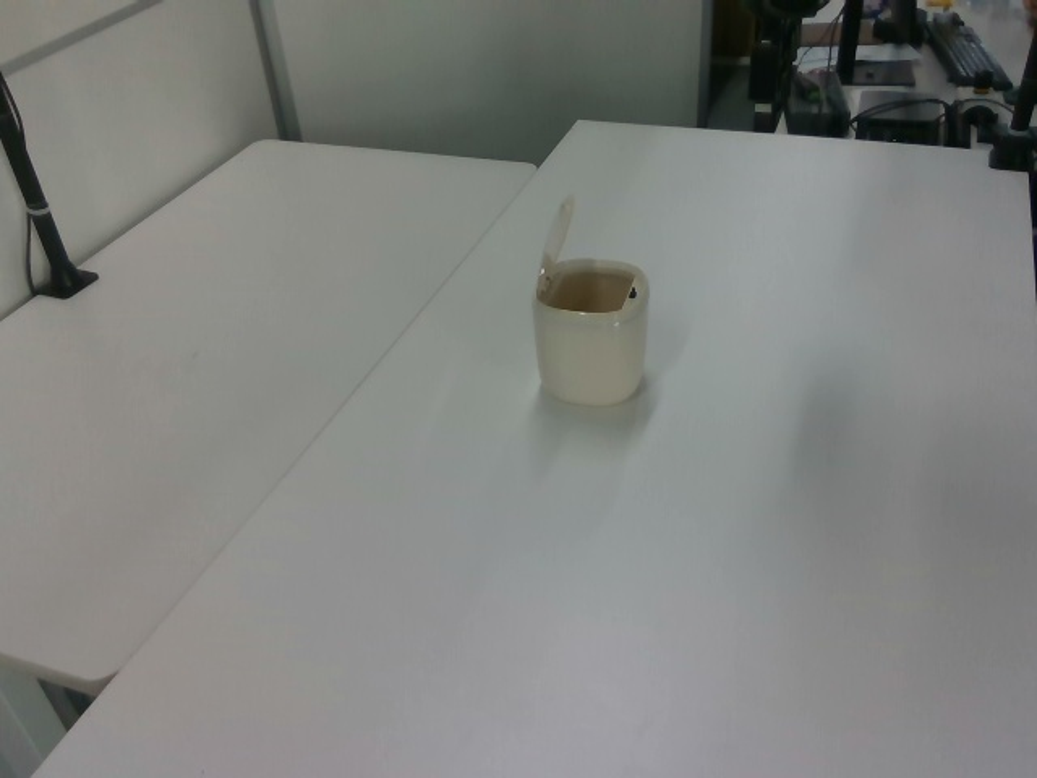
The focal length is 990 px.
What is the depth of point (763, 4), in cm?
96.8
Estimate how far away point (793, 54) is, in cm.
106.1
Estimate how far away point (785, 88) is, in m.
1.094
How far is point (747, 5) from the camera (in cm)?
98.5
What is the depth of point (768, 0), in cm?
96.4
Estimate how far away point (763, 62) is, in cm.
97.2
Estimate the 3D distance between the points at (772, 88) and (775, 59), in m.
0.029
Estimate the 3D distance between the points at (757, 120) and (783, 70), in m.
0.055
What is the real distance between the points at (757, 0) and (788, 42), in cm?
5.6
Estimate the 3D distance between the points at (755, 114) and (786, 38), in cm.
7.9
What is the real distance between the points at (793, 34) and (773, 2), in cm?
4.7
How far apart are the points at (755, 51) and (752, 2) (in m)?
0.052
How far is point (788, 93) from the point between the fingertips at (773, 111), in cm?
4.1
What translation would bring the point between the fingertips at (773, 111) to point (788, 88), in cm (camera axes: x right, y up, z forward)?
2.1, 3.1, 1.9
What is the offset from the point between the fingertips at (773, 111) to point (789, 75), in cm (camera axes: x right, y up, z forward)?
2.0, 4.2, 0.9
